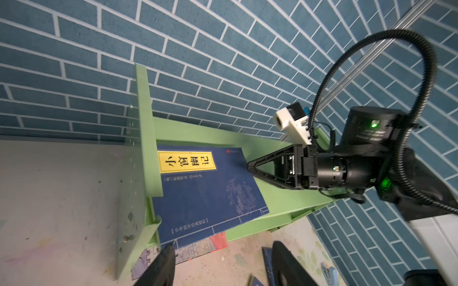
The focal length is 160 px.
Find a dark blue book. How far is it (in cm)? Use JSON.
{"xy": [205, 191], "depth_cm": 23.3}
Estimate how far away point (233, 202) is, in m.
0.25
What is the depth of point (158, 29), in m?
0.35
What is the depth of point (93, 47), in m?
0.34
